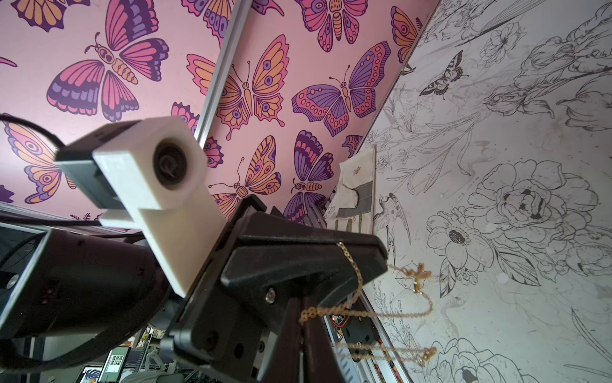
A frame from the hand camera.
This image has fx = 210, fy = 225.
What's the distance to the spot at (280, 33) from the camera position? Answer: That's 514 millimeters.
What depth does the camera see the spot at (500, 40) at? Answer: I'd say 341 millimeters.
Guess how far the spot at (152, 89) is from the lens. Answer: The camera is 505 millimeters from the spot at (152, 89).
